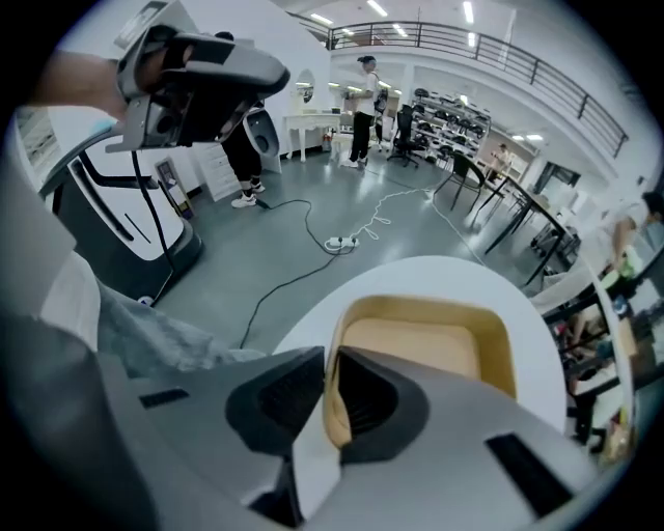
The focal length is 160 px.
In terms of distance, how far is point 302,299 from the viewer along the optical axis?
89.4cm

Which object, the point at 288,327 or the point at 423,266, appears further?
the point at 288,327

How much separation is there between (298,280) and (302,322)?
83.3cm

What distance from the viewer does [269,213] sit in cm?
139.0

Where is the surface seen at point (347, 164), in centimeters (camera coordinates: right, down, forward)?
(22.2, -166.7, 225.3)

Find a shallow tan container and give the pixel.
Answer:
[421,348]

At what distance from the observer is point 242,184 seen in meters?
1.341

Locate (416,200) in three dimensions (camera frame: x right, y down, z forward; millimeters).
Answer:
(1035, -834, 1728)

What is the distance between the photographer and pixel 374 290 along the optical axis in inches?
7.18

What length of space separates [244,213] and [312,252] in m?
0.882

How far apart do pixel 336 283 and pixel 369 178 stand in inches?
69.92

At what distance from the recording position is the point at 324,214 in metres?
1.405

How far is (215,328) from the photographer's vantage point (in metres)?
0.740

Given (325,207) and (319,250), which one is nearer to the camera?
(319,250)

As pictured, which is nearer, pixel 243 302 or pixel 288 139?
pixel 243 302

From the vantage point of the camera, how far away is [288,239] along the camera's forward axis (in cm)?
118.8

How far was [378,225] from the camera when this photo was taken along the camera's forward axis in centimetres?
134.6

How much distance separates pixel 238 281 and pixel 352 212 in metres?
1.145
